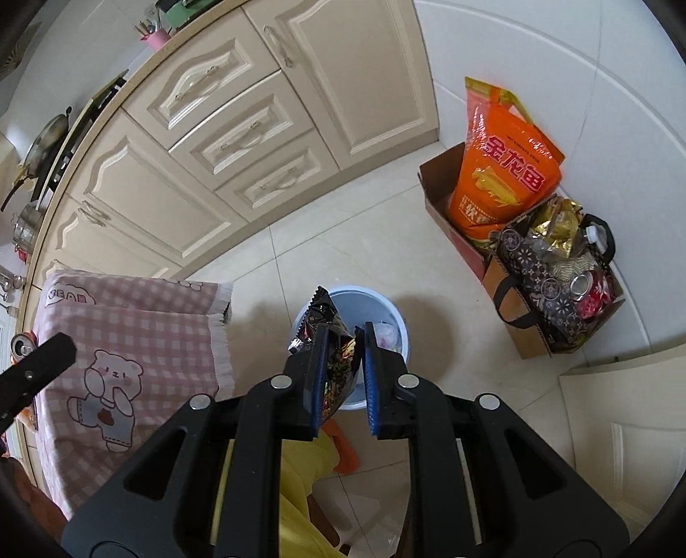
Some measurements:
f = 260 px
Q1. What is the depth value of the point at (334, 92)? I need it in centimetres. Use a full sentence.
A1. The estimated depth of the point at (334, 92) from the camera is 65.0 cm.

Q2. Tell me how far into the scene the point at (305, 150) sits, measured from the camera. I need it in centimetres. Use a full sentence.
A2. The depth of the point at (305, 150) is 80.0 cm.

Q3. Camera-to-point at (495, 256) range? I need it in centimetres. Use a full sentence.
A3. From the lens, the point at (495, 256) is about 43.6 cm away.

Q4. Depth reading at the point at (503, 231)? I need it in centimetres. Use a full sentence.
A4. The distance from the camera to the point at (503, 231) is 43.2 cm.

